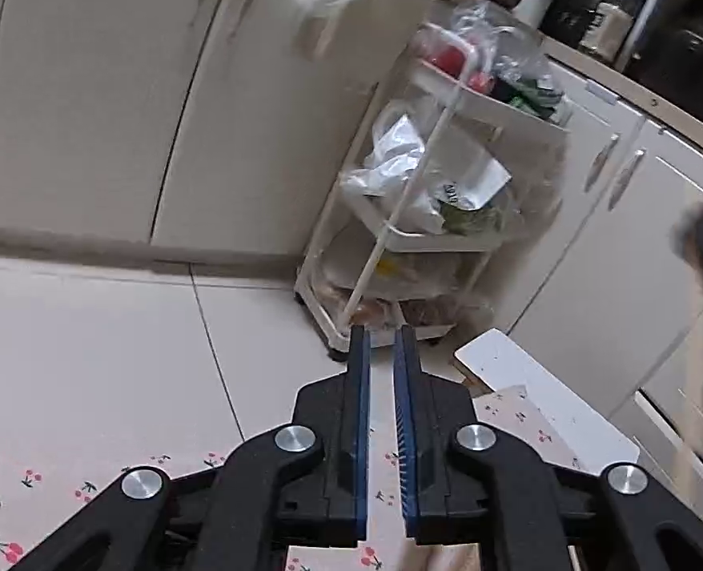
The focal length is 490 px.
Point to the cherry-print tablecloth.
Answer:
(2, 528)

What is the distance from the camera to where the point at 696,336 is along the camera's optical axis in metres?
0.758

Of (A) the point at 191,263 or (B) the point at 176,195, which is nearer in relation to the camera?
(B) the point at 176,195

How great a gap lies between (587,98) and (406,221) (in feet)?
1.669

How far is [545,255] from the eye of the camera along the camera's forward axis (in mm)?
1057

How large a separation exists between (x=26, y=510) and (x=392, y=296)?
35.25 inches

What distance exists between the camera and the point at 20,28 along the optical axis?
1.924ft

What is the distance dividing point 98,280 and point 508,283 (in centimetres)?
93.0

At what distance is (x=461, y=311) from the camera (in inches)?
46.53

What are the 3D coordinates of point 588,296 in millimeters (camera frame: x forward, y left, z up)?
(966, -500, -35)

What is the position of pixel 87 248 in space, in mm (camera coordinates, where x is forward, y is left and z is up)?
(939, 560, 62)

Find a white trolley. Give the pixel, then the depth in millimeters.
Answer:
[418, 208], 869 millimeters

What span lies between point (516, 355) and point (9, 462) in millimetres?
817

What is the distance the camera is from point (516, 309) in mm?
1130

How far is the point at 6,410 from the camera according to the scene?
630 millimetres

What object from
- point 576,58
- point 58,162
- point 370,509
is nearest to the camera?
point 370,509

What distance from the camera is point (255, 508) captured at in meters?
0.068

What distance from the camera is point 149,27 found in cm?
68.7

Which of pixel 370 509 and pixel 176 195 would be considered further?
pixel 176 195
